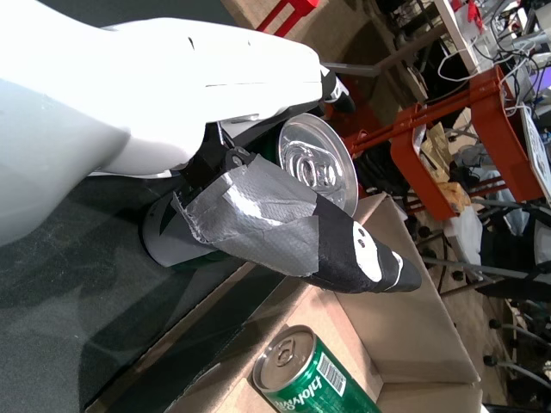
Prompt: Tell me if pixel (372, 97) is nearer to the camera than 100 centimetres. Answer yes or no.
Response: No.

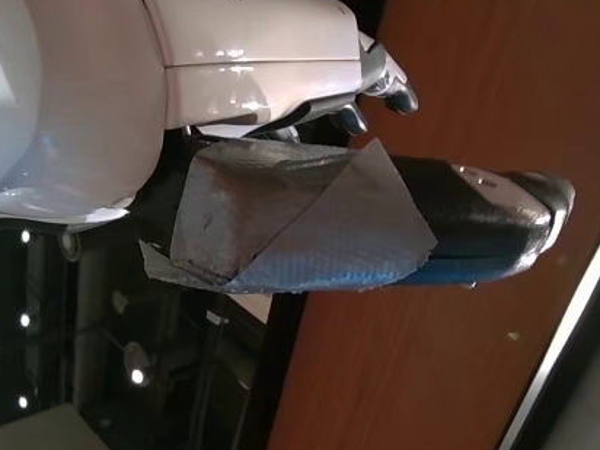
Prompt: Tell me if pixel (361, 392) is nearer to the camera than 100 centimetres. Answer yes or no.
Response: Yes.

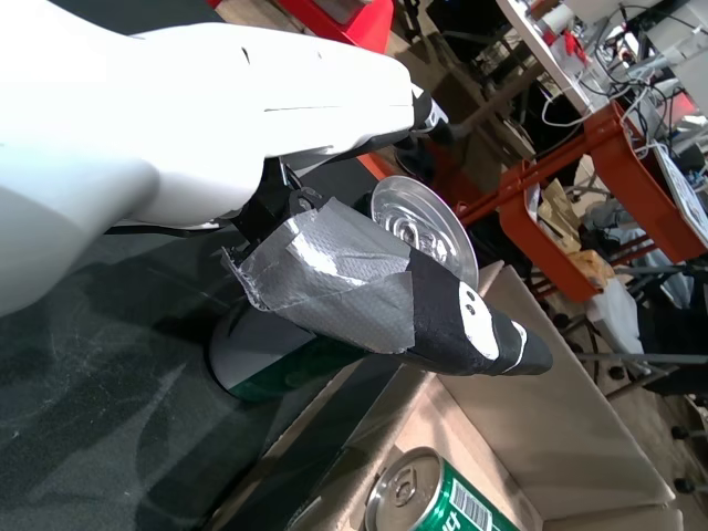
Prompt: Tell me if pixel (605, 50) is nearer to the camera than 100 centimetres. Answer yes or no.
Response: No.

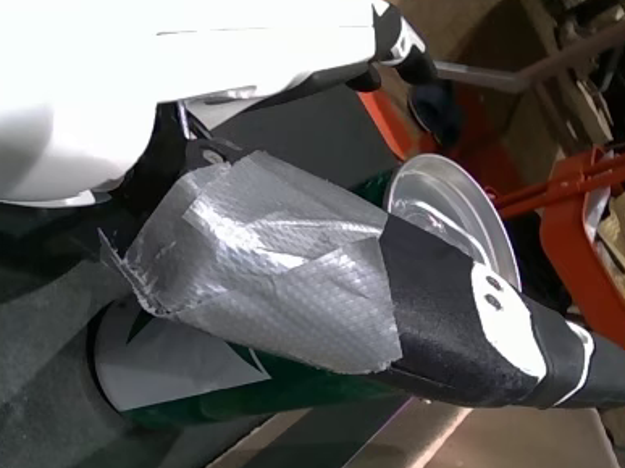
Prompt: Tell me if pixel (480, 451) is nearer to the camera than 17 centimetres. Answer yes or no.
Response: No.

